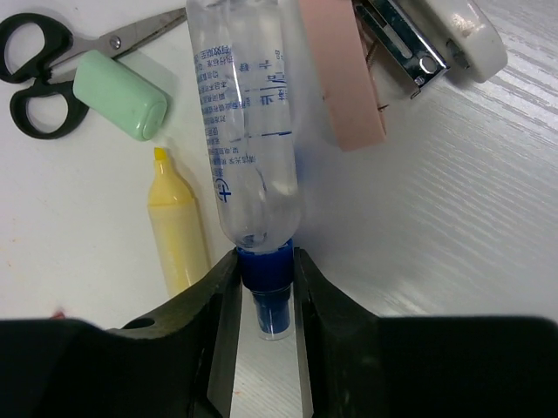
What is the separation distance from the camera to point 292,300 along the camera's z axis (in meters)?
0.144

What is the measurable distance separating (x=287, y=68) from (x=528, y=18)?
7.8 centimetres

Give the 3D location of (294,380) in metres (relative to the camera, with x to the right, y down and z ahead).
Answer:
(0.007, 0.085, 0.172)

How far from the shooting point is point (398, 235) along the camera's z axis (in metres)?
0.135

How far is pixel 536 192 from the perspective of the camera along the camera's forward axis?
115 millimetres

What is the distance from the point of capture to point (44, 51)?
16.2cm

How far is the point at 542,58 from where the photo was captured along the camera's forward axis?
0.105 metres

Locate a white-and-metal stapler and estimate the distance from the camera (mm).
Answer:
[436, 39], 110 mm

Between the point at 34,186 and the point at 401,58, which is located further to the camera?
the point at 34,186

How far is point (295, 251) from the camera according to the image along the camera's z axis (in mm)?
139

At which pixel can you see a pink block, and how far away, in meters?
(343,78), 0.107 meters

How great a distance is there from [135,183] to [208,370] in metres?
0.122

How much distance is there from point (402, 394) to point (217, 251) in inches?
5.57

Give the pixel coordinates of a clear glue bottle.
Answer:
[248,122]

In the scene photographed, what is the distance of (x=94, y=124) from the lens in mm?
171

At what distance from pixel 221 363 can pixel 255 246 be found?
45 mm

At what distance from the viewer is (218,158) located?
0.121 m

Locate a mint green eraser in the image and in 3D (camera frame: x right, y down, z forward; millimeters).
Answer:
(119, 93), at (-67, -49, 142)

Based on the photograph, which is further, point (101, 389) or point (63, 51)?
point (63, 51)

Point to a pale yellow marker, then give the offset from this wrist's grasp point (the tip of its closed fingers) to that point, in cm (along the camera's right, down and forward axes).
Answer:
(177, 222), offset (-4.2, -1.4, 0.7)

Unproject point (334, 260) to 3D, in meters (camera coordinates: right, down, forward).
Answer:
(0.023, 0.021, 0.147)

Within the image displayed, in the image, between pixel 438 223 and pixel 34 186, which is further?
pixel 34 186
